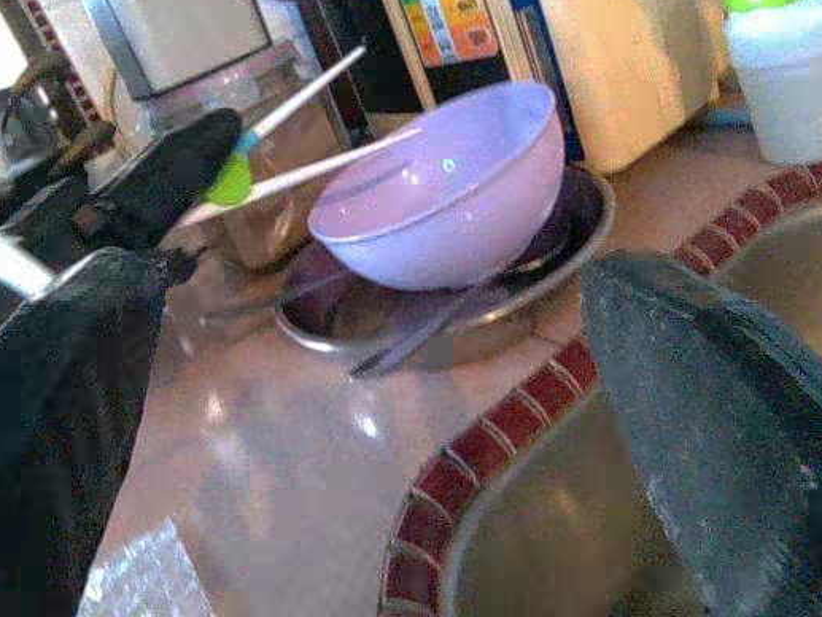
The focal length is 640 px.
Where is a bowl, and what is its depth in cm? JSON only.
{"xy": [433, 212], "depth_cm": 27.8}
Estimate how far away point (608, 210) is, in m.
0.289
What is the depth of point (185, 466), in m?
0.302
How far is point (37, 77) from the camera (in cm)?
61.8
